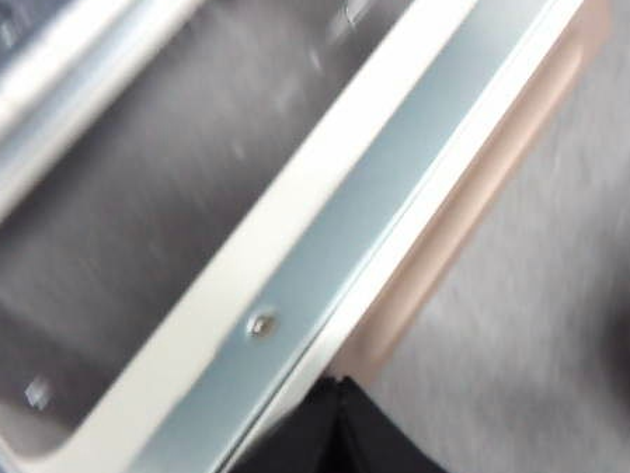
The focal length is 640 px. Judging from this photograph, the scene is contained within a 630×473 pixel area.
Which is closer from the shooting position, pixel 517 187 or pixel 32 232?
pixel 517 187

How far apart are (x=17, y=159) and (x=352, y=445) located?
166mm

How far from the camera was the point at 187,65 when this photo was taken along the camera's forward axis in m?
0.285

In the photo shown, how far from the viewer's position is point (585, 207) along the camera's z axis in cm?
23.6

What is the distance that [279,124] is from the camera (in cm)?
26.7

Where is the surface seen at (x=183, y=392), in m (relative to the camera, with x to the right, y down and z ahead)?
(-0.027, 0.032, 0.132)

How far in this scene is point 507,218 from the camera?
0.782ft

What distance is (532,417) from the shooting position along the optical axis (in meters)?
0.209

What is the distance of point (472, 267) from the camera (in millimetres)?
233

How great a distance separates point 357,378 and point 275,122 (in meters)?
0.142

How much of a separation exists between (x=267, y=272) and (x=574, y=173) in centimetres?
15.2

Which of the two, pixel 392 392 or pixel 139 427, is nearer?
pixel 139 427

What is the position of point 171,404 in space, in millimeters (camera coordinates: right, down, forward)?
(-30, 35, 131)

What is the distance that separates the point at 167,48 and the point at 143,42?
65 mm

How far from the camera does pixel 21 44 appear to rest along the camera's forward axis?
222mm

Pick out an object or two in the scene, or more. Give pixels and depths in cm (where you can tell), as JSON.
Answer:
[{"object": "door", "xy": [340, 214], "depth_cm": 14.0}, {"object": "handle", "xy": [496, 170]}]

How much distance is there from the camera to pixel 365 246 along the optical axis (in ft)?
0.437

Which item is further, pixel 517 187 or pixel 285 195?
pixel 517 187
